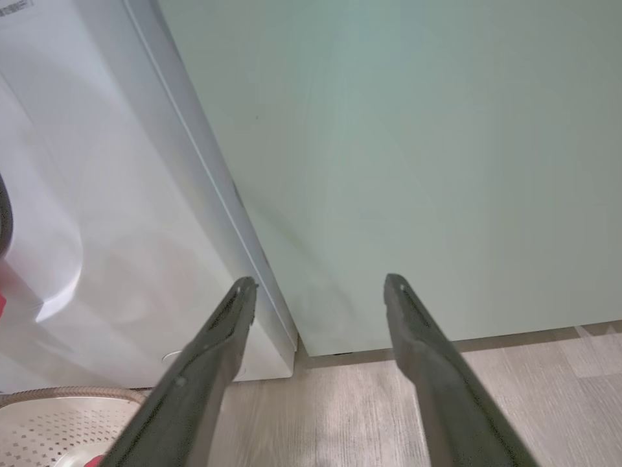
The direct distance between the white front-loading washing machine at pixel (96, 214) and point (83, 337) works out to 0.22 m.
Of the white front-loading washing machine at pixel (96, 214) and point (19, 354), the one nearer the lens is the white front-loading washing machine at pixel (96, 214).
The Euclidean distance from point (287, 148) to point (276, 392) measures 0.41 m.
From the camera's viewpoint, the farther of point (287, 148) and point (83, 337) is point (83, 337).
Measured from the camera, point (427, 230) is 0.26 m away.
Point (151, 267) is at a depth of 0.28 m.
